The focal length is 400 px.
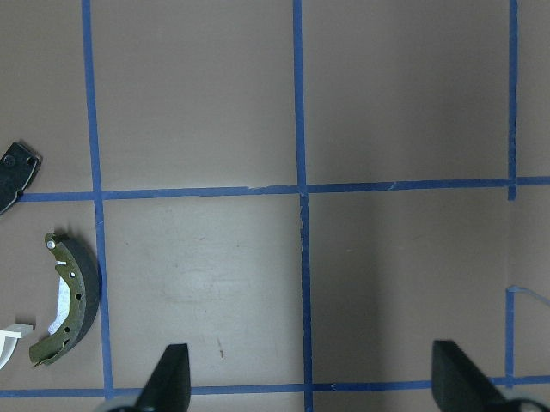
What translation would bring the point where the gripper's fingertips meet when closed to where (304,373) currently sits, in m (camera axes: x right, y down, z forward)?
(0.020, 0.142, 0.318)

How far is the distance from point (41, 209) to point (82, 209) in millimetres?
49

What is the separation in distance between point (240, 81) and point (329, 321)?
0.980 ft

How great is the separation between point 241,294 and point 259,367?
0.092m

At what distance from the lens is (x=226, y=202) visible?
46.5 cm

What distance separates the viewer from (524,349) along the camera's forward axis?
18.69 inches

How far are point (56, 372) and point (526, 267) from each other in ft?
1.888

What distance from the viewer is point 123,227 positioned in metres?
0.468

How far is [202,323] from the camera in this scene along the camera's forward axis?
0.475 metres

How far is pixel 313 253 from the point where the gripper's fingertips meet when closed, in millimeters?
310

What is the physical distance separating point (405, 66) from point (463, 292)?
0.272 m

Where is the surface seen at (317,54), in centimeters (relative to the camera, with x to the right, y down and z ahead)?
(4.6, -17.4, 45.2)

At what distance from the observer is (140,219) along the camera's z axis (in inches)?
18.37

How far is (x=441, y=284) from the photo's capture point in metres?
0.470

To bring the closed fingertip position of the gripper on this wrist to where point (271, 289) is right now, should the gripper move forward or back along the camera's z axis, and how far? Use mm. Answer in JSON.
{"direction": "forward", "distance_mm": 311}

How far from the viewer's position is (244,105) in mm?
457

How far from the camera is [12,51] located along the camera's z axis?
0.454 metres

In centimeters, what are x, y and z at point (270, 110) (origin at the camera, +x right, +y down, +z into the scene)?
(-0.8, -11.2, 45.7)

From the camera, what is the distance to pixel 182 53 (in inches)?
17.83

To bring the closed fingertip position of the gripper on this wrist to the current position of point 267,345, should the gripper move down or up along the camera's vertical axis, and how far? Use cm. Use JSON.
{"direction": "down", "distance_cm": 10.8}

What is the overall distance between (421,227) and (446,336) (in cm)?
13.5

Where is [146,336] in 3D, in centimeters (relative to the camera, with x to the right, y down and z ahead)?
(-15.6, 15.4, 47.7)
